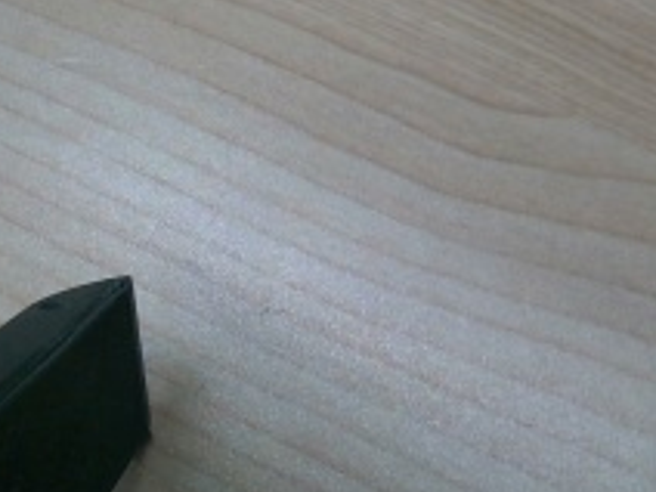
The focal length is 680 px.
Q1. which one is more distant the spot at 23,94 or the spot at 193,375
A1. The spot at 23,94 is more distant.

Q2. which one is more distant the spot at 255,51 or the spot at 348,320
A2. The spot at 255,51 is more distant.

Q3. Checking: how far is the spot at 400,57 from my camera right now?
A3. Around 119 mm.

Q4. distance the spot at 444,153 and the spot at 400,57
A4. Just about 21 mm.

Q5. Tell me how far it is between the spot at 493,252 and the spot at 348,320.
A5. Roughly 25 mm in a straight line.

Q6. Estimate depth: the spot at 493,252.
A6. That's 103 mm.

